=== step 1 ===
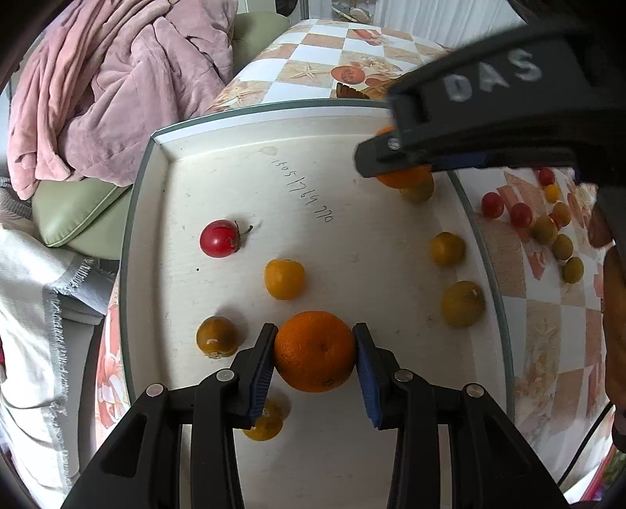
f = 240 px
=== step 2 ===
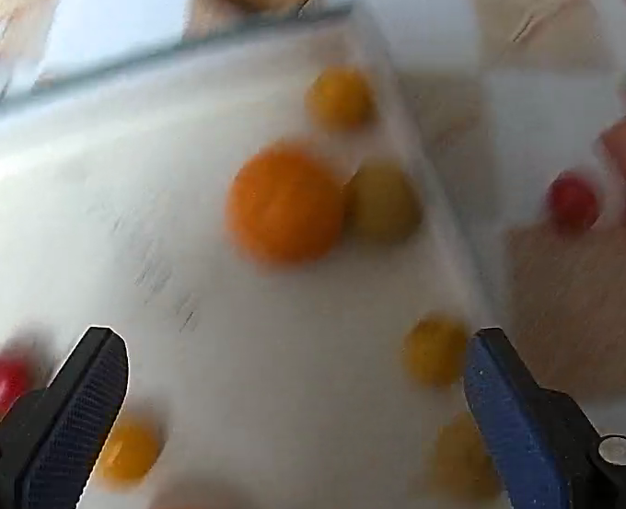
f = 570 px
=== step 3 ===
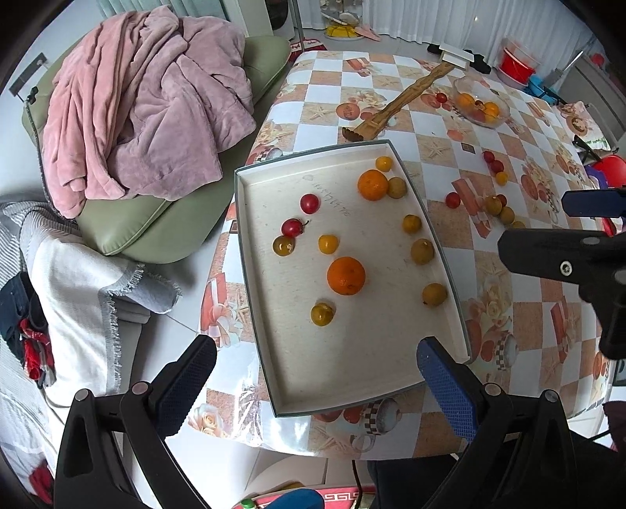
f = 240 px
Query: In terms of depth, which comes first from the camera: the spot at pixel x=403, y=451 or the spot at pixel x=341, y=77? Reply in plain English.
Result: The spot at pixel x=403, y=451 is in front.
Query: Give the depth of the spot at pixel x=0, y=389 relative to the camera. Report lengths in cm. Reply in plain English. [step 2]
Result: Roughly 15.7 cm from the viewpoint.
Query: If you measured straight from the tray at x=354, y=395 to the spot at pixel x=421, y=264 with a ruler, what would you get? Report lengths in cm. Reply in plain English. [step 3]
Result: About 16.4 cm apart.
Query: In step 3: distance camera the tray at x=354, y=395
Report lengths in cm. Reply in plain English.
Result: I'd say 22.6 cm.
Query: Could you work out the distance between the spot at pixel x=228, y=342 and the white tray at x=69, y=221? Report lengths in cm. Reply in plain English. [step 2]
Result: The distance is about 7.3 cm.
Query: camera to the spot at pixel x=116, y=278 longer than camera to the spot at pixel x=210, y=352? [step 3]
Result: Yep.
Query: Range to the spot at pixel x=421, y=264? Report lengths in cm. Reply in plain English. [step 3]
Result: The spot at pixel x=421, y=264 sits about 26.0 cm away.
